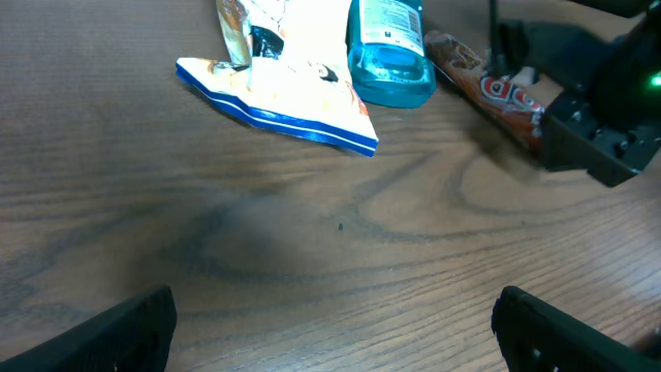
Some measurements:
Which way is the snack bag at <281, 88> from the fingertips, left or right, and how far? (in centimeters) 3.3cm to the left.
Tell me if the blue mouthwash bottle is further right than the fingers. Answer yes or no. Yes.
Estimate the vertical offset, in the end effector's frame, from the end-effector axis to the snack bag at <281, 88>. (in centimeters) 3.4cm up.
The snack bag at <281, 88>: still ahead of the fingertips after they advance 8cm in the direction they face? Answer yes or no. Yes.
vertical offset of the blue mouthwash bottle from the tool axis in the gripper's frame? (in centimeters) 3.9cm up.
